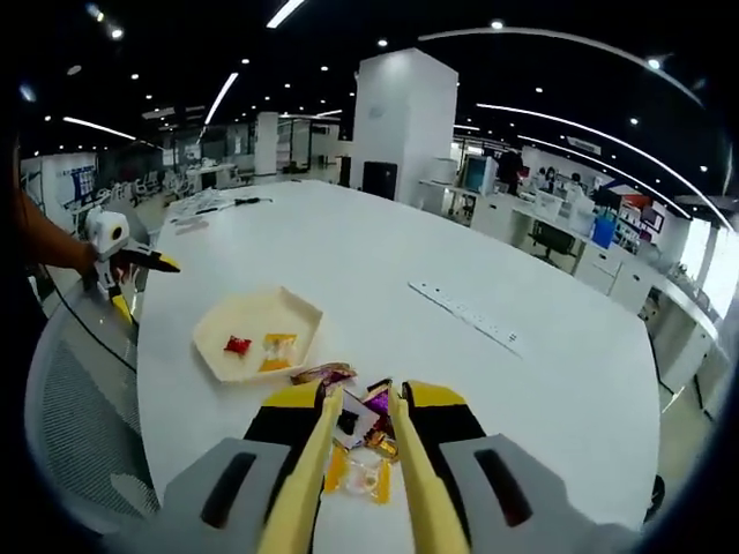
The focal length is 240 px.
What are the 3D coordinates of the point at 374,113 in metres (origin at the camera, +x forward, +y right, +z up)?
(2.742, 0.125, 2.220)

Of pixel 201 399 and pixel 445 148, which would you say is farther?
pixel 445 148

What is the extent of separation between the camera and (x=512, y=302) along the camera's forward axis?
0.513 metres

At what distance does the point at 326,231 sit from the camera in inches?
32.17

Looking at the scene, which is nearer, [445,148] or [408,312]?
[408,312]

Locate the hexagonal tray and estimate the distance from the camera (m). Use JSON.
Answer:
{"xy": [231, 317], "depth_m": 0.389}

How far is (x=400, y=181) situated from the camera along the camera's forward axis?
2821 mm

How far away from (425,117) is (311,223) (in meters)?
2.666

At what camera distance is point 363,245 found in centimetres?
73.4

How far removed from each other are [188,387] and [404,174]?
2980 millimetres

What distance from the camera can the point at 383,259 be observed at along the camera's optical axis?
0.663m

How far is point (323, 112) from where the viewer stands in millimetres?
5441

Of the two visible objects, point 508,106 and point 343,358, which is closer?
point 343,358

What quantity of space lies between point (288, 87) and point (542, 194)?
5.325 metres

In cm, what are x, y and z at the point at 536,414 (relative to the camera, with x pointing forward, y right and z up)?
(25.2, 25.2, -20.1)

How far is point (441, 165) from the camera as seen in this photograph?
244.6cm

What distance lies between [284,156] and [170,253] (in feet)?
21.282

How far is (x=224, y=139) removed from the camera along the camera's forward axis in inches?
195.15
